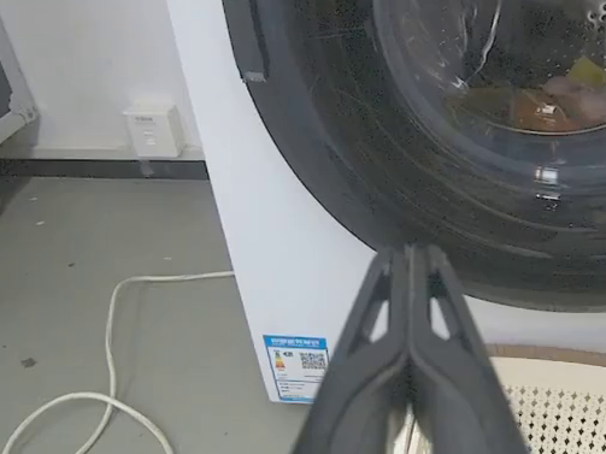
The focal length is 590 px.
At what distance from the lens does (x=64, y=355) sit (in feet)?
2.920

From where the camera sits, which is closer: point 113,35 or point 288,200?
point 288,200

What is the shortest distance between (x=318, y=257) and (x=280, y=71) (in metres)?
0.193

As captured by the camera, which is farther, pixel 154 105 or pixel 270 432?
pixel 154 105

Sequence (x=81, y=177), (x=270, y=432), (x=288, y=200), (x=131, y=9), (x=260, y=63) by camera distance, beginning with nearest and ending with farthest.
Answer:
1. (x=260, y=63)
2. (x=288, y=200)
3. (x=270, y=432)
4. (x=131, y=9)
5. (x=81, y=177)

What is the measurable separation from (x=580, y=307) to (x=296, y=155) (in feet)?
0.868

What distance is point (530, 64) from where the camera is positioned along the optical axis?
43.8 centimetres

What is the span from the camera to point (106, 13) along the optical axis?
109.3 cm

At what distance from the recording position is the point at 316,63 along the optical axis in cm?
42.5

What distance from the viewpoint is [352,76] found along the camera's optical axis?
0.432 m

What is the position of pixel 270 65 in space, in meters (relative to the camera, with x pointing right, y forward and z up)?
(-0.022, 0.427, 0.113)

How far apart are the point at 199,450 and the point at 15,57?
0.848 metres

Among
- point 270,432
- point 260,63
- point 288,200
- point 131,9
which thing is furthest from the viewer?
point 131,9

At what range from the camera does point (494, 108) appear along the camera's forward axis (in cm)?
46.3

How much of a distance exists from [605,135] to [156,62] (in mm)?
874

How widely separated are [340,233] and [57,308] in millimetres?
612

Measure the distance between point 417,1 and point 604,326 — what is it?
13.61 inches

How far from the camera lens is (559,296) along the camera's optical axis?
0.466 m

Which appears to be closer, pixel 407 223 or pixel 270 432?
pixel 407 223

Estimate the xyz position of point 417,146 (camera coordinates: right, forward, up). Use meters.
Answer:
(0.090, 0.458, 0.063)

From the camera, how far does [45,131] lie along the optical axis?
1.283m

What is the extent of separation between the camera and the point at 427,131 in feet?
1.523

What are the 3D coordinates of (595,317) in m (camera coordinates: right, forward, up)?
(0.274, 0.519, -0.087)
